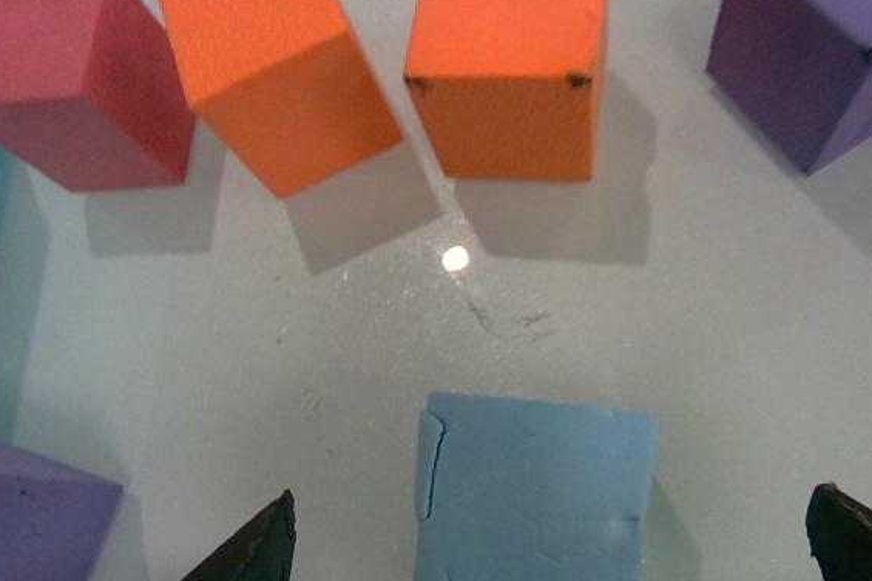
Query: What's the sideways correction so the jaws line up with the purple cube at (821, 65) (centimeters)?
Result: Right by 9.7 cm.
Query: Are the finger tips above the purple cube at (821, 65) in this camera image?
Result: No.
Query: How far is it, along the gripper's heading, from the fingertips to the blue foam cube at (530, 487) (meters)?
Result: About 0.037 m.
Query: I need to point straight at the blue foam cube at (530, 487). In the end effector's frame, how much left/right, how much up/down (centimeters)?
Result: Right by 0.5 cm / down by 2.8 cm.
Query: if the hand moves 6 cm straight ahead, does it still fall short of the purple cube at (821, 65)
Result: Yes.
